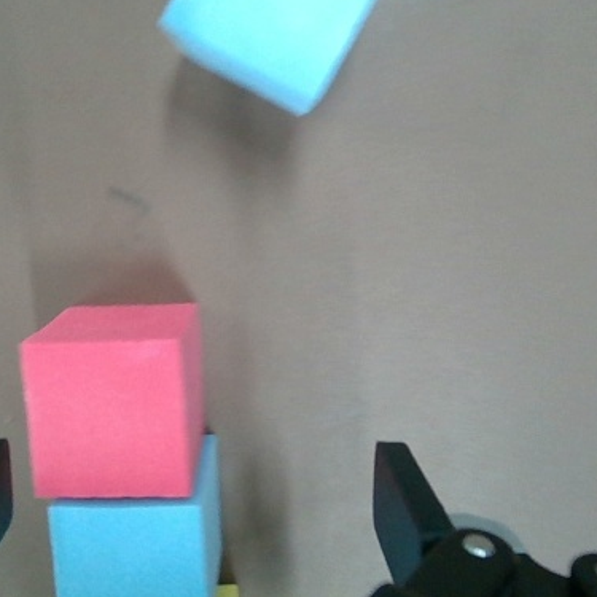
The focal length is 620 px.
The distance separating the light blue block at 139,559 from the fingertips is 3.5 in.
The pink block at 110,373 lies to the gripper's left.
The pink block at 110,373 is at a depth of 8.6 in.
